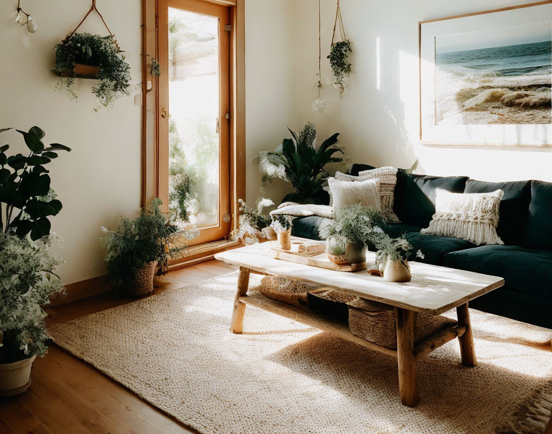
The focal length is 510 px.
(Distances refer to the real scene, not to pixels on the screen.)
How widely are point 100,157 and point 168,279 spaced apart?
44.0 inches

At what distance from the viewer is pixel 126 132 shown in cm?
391

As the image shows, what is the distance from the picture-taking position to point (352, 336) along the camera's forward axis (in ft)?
8.05

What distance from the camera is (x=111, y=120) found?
12.5 feet

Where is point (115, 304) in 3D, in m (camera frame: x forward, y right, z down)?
(3.60, -1.14, 0.62)

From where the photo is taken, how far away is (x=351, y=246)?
270 cm

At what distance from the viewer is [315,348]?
112 inches

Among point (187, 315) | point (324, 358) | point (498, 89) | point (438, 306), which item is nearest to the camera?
point (438, 306)

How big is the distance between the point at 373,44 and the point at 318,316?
3173 mm

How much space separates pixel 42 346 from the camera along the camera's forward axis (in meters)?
2.36

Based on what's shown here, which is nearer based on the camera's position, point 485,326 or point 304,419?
point 304,419

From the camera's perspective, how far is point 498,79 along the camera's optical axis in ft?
13.4

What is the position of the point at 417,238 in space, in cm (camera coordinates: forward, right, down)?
(364, 101, 16)

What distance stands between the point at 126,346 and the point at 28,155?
56.6 inches

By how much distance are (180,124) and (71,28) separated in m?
1.18

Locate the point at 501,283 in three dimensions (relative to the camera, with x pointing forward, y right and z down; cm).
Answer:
(247, 109, 32)

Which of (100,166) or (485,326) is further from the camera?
(100,166)

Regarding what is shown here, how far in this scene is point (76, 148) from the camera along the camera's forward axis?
3602mm

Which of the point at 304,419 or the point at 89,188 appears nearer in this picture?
the point at 304,419

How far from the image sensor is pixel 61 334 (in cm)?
305

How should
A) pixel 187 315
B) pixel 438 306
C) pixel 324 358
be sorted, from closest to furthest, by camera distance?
pixel 438 306, pixel 324 358, pixel 187 315

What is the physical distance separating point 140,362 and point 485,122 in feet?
10.7

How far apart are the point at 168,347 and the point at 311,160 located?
254 centimetres
